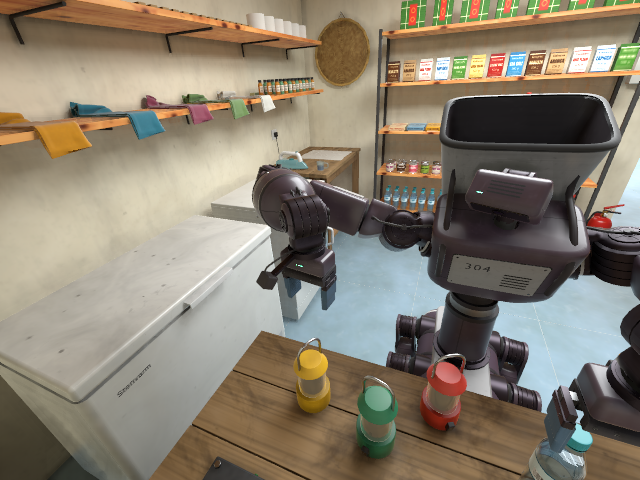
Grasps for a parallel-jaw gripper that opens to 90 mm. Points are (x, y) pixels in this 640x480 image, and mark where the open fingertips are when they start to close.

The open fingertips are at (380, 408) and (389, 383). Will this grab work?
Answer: Yes

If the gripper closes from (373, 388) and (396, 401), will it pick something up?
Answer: No

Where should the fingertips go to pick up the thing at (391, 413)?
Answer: [[356, 393], [374, 374]]

